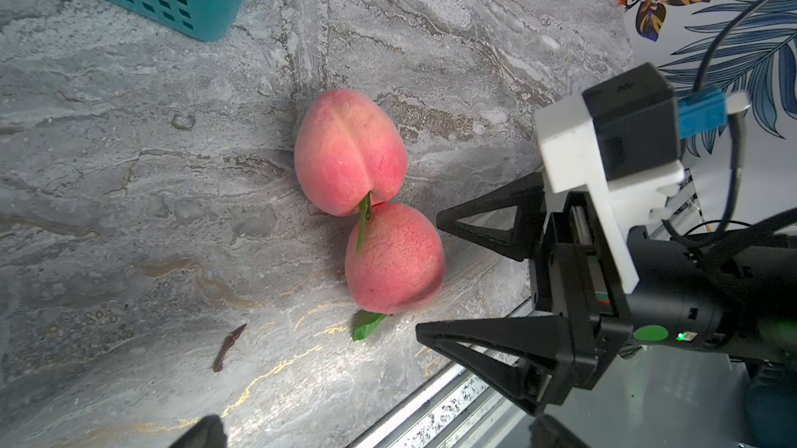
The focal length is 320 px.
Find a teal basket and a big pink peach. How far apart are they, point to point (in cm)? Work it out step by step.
Teal basket: at (198, 9), depth ≈ 18.7 cm
Big pink peach: at (350, 151), depth ≈ 19.0 cm
Difference in the image plane ≈ 11.8 cm
Depth difference = 19.0 − 18.7 = 0.3 cm
Total distance = √(difference in the image plane² + depth difference²) = √(11.8² + 0.3²) = 11.8 cm
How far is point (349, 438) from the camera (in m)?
0.247
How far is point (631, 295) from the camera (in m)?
0.178
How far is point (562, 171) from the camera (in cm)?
15.1
